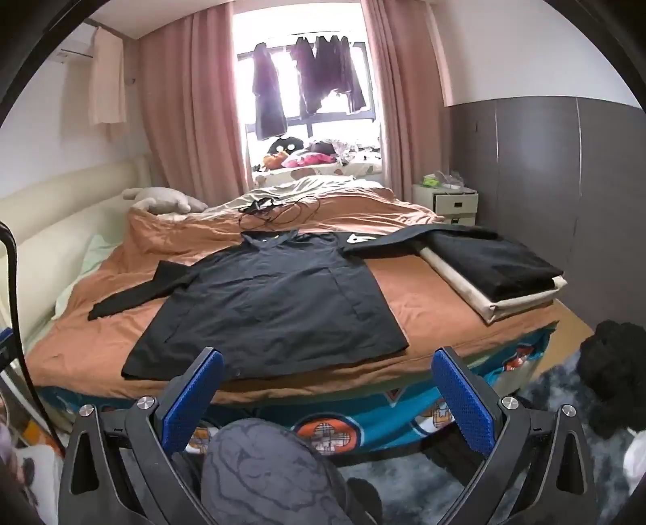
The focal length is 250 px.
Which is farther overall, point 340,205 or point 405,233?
point 340,205

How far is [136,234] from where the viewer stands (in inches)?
39.81

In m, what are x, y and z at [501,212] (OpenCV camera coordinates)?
(1.213, -0.453, 1.386)

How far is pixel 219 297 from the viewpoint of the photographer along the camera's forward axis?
1.988 ft

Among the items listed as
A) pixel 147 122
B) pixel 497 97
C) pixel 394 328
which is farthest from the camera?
pixel 147 122

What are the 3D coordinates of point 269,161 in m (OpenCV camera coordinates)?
(-0.529, -1.066, 2.091)

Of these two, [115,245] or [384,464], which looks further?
[115,245]

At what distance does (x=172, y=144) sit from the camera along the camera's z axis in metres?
1.52

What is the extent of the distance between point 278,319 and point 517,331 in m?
0.51

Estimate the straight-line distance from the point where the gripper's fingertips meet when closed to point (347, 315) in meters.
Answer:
0.36

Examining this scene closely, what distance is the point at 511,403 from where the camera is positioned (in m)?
0.07

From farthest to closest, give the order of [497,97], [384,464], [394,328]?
[497,97]
[384,464]
[394,328]

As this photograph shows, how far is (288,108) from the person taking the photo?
2.11 m

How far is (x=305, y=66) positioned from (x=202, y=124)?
1.07 m

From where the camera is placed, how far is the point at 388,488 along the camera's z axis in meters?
0.45

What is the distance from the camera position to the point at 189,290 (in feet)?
2.16

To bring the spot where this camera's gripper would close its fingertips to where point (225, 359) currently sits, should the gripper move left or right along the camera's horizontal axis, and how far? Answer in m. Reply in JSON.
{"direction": "left", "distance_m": 0.180}

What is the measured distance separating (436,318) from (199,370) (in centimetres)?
44.6

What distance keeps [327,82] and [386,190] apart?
4.423 ft

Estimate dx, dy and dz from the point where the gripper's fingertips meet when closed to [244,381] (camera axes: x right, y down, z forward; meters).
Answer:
(-0.140, 0.138, 0.250)

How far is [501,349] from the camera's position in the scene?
0.43m

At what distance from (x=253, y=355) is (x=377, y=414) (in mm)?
284

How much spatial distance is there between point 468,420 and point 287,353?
362 millimetres

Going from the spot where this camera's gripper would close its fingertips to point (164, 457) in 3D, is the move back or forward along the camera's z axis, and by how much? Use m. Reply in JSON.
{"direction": "back", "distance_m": 0.083}

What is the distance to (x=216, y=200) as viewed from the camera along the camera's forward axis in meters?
1.80

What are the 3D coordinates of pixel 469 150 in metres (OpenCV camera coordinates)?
(1.131, -1.009, 1.564)

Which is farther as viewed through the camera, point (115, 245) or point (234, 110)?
point (234, 110)
